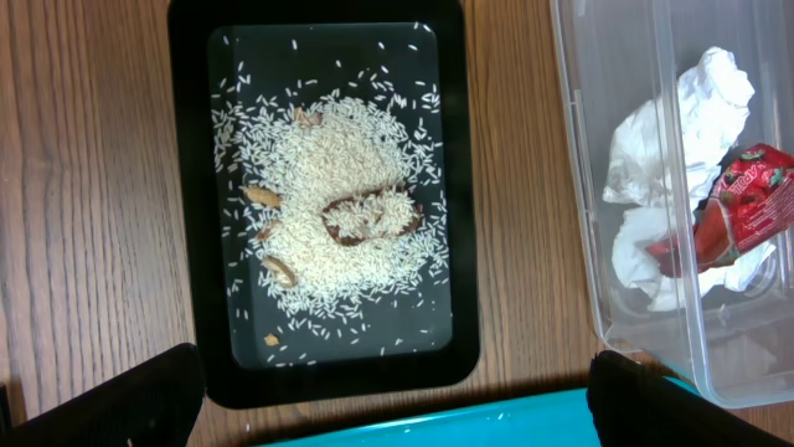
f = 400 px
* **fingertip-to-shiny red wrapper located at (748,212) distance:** 13 inches
